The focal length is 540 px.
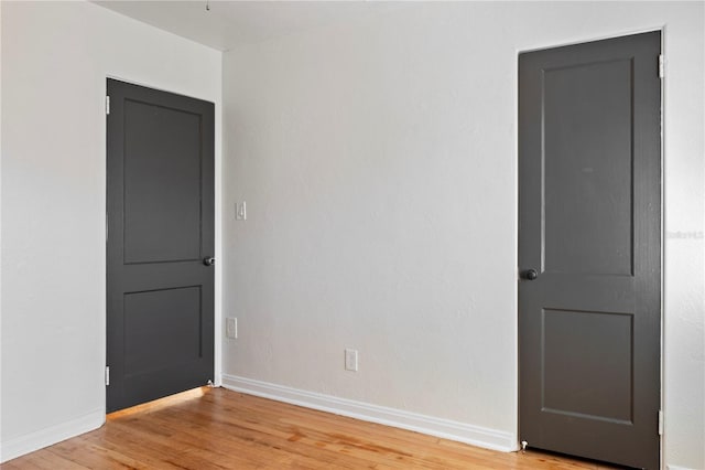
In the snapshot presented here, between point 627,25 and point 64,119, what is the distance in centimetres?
297

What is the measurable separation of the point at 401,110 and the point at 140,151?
5.49ft

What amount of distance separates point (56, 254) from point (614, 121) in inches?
118

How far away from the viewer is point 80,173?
122 inches

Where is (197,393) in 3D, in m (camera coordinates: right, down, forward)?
(-1.11, 1.13, 3.86)

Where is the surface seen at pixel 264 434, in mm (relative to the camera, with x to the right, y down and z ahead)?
(-501, 1138, 3084)

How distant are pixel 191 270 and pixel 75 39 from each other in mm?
1601

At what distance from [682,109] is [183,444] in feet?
9.83

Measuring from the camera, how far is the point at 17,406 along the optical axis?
279cm

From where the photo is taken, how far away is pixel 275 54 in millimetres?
3740

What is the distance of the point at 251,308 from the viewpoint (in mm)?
3867

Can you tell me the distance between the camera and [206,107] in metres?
3.89

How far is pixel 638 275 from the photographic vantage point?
258cm

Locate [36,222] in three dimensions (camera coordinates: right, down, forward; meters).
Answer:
(-1.69, -0.07, 2.88)

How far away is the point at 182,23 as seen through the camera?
11.3 ft

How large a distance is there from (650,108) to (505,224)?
2.84ft

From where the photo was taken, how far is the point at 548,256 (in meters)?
2.79

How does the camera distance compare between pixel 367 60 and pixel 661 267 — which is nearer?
pixel 661 267

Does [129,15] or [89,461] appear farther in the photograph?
[129,15]

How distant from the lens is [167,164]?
361cm
